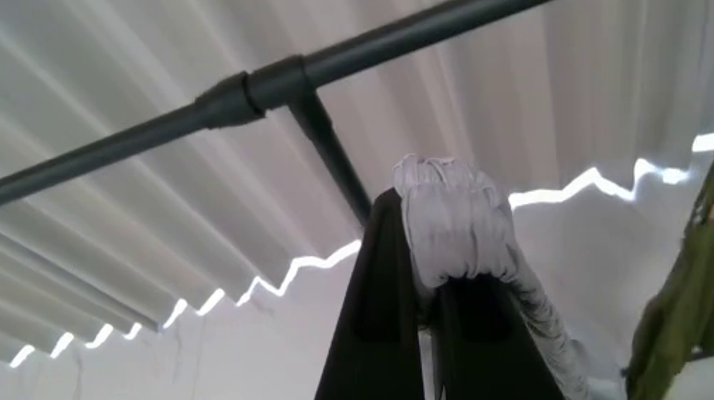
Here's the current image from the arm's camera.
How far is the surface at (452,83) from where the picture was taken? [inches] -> Roughly 45.3 in.
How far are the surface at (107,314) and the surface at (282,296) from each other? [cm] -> 65.7 cm
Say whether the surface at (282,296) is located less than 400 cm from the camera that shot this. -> yes
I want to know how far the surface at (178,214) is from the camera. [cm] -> 137.7 cm or so.
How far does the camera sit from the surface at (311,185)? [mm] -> About 1379 mm from the camera.
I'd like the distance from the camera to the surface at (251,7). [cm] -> Close to 97.6 cm.
